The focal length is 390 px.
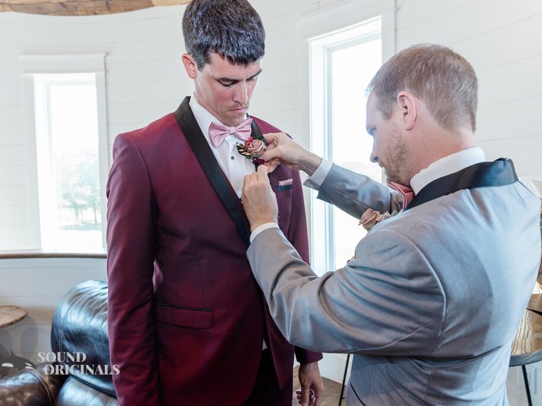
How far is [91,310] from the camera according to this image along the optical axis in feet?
5.96

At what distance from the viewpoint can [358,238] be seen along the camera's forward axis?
314cm

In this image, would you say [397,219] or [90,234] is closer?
[397,219]

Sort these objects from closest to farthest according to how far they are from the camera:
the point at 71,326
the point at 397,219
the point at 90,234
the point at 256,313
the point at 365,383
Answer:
the point at 397,219 → the point at 365,383 → the point at 256,313 → the point at 71,326 → the point at 90,234

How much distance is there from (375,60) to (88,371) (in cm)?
264

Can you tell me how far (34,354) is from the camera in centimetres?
293

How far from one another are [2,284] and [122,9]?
8.65 feet

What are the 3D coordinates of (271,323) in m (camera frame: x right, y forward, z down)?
(0.00, 1.21, 0.37)

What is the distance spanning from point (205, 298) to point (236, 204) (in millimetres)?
283

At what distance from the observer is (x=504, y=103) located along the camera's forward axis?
2025 mm

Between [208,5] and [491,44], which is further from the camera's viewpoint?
[491,44]

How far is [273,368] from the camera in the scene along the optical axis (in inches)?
49.8

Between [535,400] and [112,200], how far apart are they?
91.5 inches

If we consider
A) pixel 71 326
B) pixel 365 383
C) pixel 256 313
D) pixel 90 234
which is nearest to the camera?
pixel 365 383

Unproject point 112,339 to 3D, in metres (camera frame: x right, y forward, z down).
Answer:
(-0.44, 1.07, 0.38)

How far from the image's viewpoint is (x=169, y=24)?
11.9ft

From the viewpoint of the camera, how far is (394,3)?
2439 mm

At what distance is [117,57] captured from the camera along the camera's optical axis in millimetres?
3759

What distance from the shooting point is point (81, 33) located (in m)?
3.75

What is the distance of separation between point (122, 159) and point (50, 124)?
3.53 metres

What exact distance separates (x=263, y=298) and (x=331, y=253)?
6.87ft

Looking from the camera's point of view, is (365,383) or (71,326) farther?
(71,326)

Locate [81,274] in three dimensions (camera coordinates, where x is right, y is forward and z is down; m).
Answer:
(-1.41, 2.90, 0.53)
